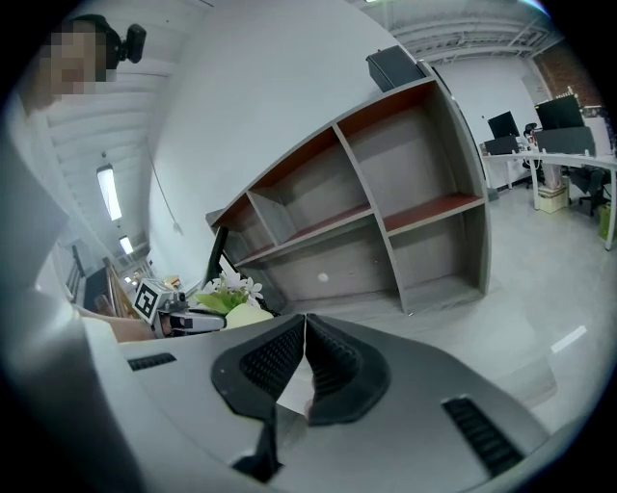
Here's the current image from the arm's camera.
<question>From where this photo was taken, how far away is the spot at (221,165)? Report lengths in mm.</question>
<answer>About 622 mm.</answer>
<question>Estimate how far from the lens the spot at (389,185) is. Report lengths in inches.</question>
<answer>About 14.9 in.</answer>
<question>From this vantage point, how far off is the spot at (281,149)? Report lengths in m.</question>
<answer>About 0.468 m.</answer>
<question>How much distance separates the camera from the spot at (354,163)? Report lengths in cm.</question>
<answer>About 28.0 cm.</answer>
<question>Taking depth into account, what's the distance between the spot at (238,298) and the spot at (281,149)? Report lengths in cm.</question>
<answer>About 50.1 cm.</answer>
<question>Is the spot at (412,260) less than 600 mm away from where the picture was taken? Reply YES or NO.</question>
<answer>YES.</answer>
